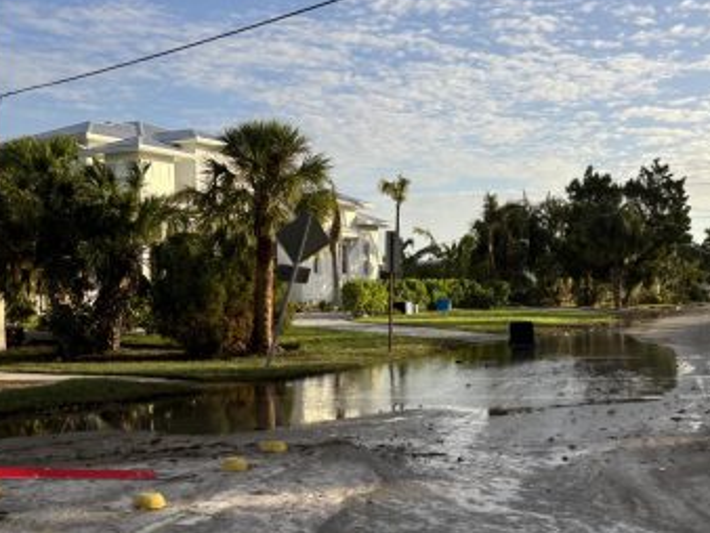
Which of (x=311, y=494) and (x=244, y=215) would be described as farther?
(x=244, y=215)

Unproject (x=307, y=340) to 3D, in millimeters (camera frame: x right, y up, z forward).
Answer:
(-1340, -2143, 28444)

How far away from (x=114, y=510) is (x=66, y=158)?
60.8 feet

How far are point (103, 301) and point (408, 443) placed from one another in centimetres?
1493

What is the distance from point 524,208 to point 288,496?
232 ft

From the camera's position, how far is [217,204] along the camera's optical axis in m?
23.4

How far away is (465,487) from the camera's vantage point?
7999 millimetres

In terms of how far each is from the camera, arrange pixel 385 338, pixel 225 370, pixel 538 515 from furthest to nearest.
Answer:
pixel 385 338, pixel 225 370, pixel 538 515

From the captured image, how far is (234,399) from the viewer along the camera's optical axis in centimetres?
1567

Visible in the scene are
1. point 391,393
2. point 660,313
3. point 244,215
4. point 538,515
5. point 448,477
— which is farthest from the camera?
point 660,313

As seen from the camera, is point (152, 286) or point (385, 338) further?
point (385, 338)

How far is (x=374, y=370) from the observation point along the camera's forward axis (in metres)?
20.7

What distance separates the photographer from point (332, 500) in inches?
296

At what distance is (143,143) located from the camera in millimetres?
45896

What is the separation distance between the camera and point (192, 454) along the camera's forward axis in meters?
10.0

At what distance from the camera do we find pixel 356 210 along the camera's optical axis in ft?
203

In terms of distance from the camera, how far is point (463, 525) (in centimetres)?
668

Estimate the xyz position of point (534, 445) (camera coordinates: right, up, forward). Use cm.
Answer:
(186, -186, 1010)

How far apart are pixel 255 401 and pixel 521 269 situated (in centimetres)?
6226

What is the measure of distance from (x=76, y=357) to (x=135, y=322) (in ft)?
10.1

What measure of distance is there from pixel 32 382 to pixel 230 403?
446 centimetres

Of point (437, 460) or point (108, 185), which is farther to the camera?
point (108, 185)

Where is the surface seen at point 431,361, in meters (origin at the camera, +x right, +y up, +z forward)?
(1.78, -2.22, 22.88)
